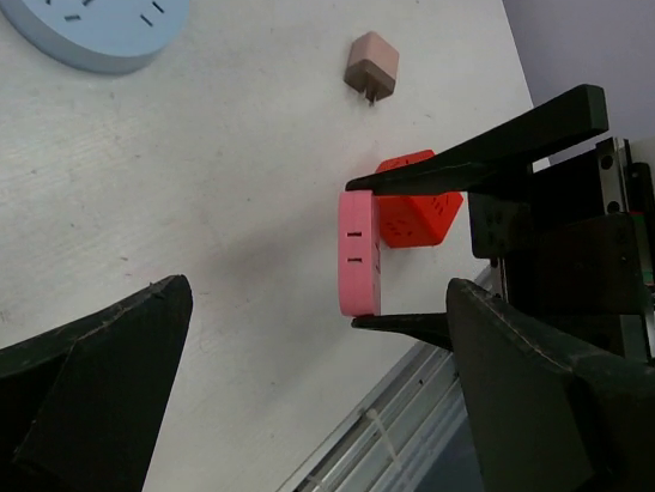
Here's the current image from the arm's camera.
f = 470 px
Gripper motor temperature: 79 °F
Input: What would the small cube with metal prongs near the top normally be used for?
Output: Charging devices from a wall outlet
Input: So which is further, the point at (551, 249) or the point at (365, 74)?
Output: The point at (365, 74).
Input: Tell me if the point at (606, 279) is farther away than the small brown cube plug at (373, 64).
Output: No.
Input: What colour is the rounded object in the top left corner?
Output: The rounded object in the top left corner is light blue.
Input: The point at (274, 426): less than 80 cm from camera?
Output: Yes.
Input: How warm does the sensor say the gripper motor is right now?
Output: The sensor says the gripper motor is at 79 °F.
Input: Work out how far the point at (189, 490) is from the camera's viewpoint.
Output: 30.5 cm.
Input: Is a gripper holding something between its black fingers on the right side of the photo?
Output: Yes, the black fingers on the right are holding a pink object.
